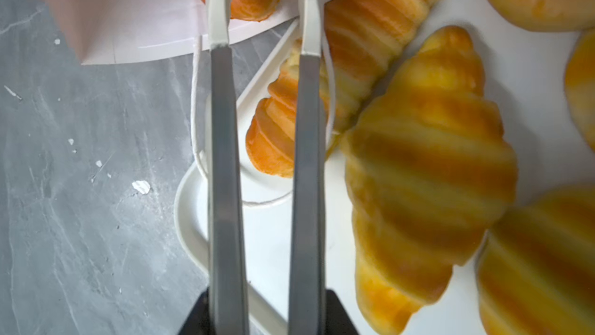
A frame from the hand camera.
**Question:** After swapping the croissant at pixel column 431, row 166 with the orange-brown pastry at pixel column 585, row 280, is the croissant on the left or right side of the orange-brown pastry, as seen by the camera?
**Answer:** Right.

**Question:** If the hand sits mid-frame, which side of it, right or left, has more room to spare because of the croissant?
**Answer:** Left.

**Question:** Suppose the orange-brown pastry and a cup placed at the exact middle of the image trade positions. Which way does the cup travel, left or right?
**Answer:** Right.

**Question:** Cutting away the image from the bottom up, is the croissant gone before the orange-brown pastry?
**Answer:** No.

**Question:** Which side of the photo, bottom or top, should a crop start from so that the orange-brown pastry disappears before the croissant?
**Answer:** Bottom.

